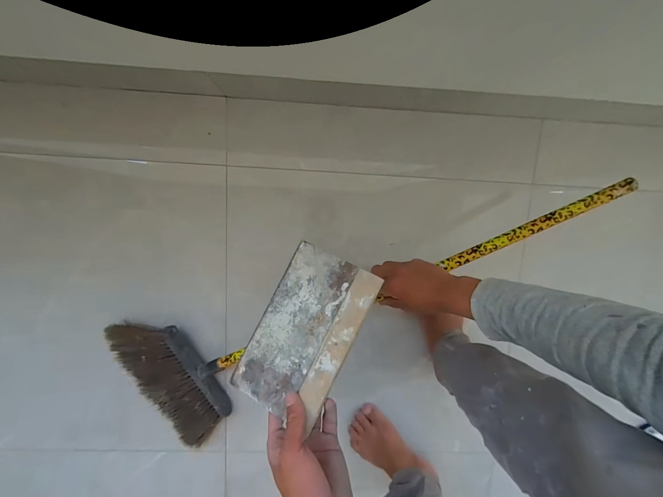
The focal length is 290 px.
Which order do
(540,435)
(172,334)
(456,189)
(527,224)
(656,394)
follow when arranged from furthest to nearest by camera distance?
1. (456,189)
2. (172,334)
3. (527,224)
4. (540,435)
5. (656,394)

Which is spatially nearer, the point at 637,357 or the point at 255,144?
the point at 637,357

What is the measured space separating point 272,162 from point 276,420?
0.413 m

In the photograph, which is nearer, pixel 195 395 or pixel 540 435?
pixel 540 435

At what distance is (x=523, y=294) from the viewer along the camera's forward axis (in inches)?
12.54

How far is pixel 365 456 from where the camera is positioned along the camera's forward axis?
0.623 meters

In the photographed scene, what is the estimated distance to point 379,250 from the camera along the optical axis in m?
0.579

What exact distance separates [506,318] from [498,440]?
0.466 feet

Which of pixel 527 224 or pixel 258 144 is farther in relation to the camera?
pixel 258 144

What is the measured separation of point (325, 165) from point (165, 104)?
303 millimetres

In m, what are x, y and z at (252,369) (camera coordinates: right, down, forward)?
(-0.096, 0.147, 0.351)

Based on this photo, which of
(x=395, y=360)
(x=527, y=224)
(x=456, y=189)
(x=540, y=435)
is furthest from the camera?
(x=395, y=360)

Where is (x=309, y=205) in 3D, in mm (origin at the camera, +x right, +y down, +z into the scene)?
(-41, -83, 547)

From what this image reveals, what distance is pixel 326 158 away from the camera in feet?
1.749

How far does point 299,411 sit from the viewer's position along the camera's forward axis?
1.016 ft

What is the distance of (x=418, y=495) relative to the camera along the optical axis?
520 millimetres

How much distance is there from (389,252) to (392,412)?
1.580ft

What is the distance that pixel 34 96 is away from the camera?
1.668 ft

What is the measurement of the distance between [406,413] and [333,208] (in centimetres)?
59.3

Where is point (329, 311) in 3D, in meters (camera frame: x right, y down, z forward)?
(-0.002, 0.074, 0.339)

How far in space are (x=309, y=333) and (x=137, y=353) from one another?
402 mm

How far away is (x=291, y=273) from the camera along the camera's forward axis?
35.6cm

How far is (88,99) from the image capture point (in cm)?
50.4
